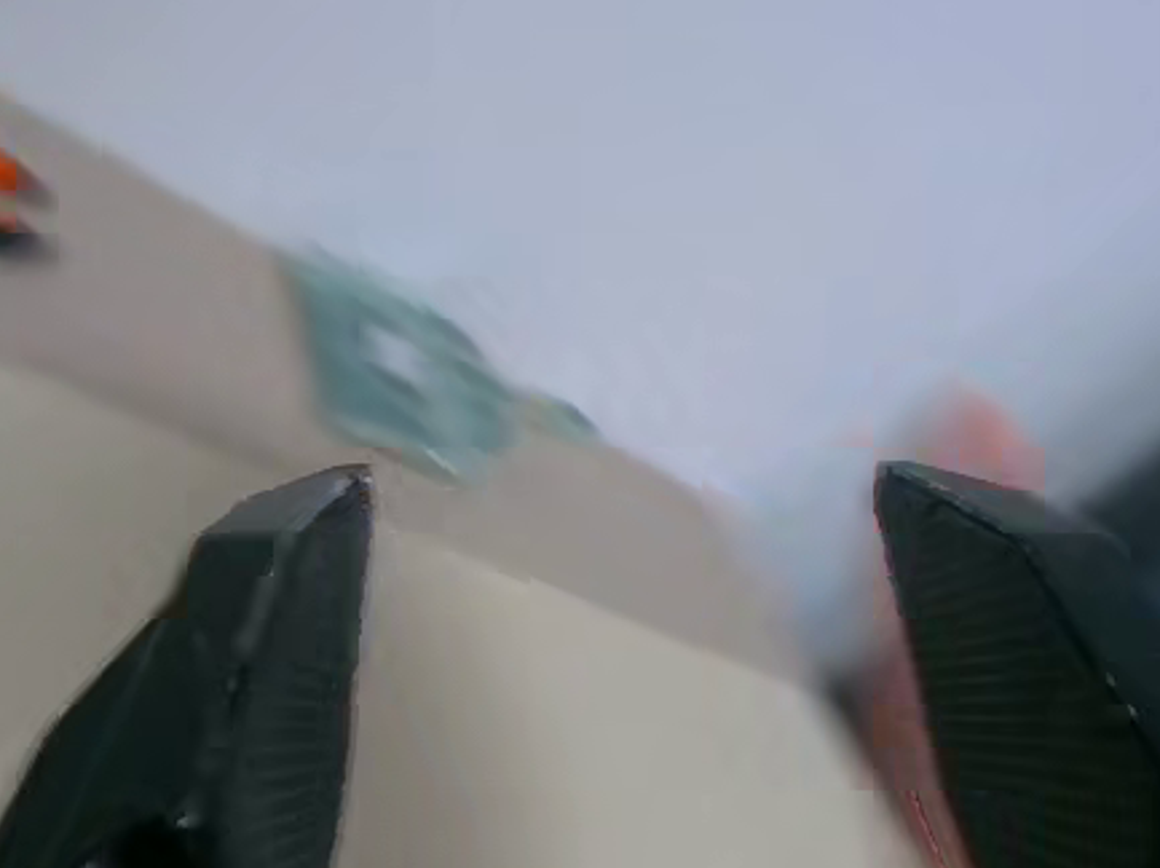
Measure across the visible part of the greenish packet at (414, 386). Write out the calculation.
Actual size ≈ 13.5 cm
Endpoints: (301, 319), (508, 443)
Apparent size = √((508 - 301)² + (443 - 319)²) = 241 px
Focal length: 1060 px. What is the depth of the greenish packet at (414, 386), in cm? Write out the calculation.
Depth = focal length · actual size / apparent size = 1060 · 13.5 / 241 = 59.4 cm
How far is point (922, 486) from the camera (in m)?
0.095
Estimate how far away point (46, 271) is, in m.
0.442
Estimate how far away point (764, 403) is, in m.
0.848
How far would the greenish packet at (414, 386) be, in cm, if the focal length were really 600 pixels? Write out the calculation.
Depth = focal length · actual size / apparent size = 600 · 13.5 / 241 = 33.6 cm
